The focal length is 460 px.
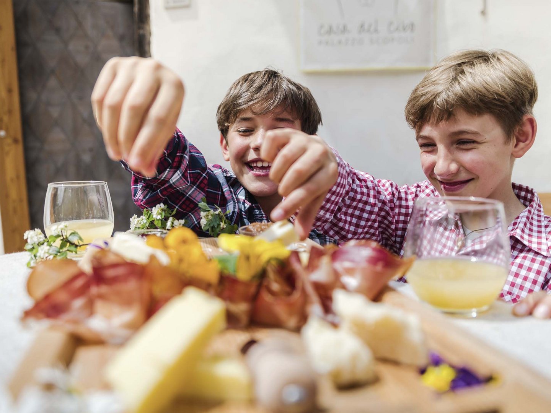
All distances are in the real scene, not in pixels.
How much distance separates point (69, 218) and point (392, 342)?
0.73 m

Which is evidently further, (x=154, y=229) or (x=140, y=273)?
(x=154, y=229)

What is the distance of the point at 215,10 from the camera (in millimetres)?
2076

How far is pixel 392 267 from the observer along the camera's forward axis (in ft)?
1.90

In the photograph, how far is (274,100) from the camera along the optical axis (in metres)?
1.54

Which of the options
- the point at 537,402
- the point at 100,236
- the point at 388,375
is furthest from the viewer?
the point at 100,236

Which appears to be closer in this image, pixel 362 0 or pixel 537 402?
pixel 537 402

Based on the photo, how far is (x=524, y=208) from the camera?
50.0 inches

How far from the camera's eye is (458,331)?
46cm

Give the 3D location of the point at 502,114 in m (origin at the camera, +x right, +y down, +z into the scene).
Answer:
(0.60, -0.24, 1.18)

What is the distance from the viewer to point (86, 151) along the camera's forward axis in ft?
9.69

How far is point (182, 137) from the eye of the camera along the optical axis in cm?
142

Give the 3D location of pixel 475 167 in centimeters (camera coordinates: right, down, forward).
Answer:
(51, -10, 115)

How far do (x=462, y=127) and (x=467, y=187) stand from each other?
157mm

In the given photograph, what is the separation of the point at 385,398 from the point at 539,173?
1.99 metres

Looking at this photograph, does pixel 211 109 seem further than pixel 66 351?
Yes

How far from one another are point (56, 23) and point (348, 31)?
1.85 m

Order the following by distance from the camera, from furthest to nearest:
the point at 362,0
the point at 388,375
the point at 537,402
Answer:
1. the point at 362,0
2. the point at 388,375
3. the point at 537,402

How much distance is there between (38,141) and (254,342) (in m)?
2.86

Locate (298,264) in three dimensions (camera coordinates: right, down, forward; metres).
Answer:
(0.03, 0.07, 0.57)

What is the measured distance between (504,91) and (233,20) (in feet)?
4.33

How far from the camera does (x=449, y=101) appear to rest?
1.17 m

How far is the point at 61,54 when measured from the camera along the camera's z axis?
2833 mm
